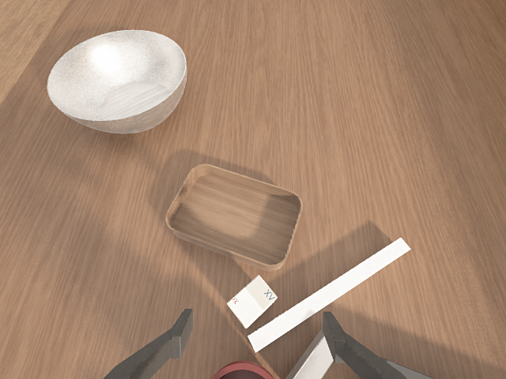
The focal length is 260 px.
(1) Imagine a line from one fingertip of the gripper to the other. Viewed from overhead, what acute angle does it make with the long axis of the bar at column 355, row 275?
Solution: 31 degrees
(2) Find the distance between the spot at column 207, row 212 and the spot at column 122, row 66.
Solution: 10.4 inches
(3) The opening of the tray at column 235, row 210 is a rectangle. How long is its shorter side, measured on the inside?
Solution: 3.3 inches
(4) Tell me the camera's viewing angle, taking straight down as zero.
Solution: 28 degrees
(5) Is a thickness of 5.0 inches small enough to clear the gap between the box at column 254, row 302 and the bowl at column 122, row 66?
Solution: Yes
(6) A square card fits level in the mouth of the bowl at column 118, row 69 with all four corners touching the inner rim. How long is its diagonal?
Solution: 6.4 inches
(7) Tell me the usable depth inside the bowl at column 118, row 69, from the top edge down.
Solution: 2.3 inches
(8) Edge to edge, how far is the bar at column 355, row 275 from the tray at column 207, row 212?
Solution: 1.5 inches
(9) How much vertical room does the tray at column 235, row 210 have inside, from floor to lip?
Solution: 0.9 inches
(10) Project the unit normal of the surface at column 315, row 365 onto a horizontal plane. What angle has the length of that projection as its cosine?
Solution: 90 degrees
